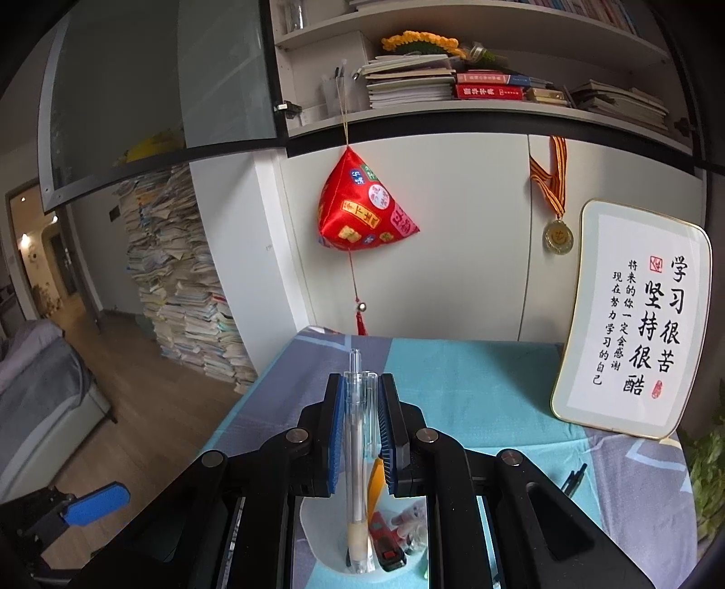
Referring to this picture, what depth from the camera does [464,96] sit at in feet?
1.253

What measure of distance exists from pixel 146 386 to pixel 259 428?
139.7 cm

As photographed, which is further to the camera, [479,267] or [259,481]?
[479,267]

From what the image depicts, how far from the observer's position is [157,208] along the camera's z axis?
32.04 inches

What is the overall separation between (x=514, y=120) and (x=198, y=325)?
125.2 centimetres

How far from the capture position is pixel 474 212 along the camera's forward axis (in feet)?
1.564

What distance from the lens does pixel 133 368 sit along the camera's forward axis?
1326mm

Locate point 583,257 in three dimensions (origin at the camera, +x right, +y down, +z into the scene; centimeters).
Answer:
(22.8, -5.3, 21.4)

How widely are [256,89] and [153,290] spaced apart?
1.085 metres

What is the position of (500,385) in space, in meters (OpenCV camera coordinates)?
(0.172, 0.093, 0.303)

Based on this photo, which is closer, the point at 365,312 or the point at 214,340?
the point at 365,312

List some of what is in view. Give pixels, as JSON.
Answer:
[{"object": "white cup", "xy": [316, 534]}, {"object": "clear pen", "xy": [355, 453]}]

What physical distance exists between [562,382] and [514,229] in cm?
33.8

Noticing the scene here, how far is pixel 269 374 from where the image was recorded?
38.4 centimetres

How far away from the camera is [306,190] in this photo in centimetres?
56.6

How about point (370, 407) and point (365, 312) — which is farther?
point (365, 312)

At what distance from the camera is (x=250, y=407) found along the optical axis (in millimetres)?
330

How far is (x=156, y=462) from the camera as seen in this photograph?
0.756 meters
